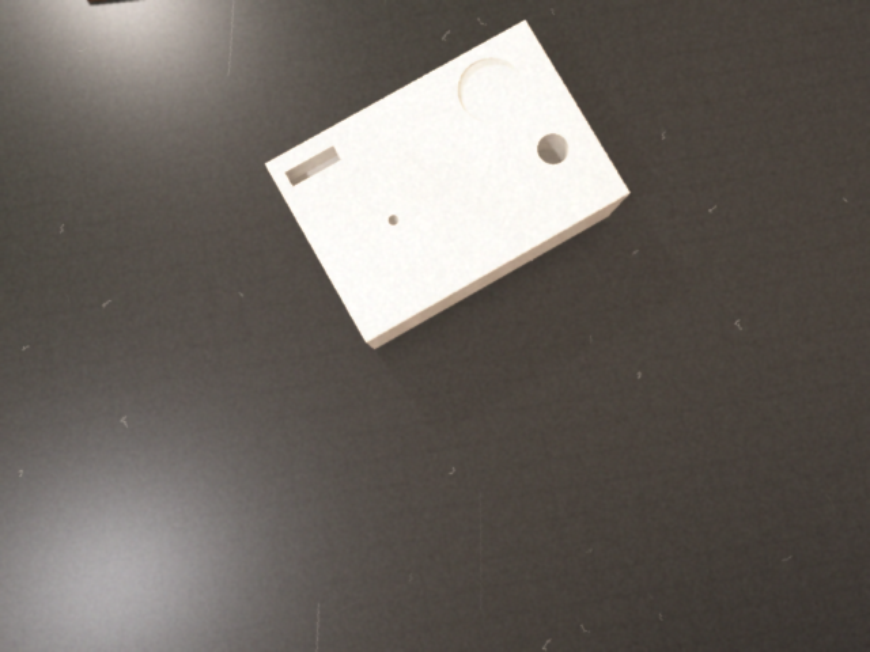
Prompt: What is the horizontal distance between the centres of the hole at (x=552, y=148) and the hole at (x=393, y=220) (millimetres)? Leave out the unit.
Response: 74

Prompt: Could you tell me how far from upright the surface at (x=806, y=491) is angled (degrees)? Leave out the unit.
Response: 90

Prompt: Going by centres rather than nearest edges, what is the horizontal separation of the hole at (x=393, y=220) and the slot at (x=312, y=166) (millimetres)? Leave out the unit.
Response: 41

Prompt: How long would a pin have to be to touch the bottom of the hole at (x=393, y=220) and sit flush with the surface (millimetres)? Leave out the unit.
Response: 6

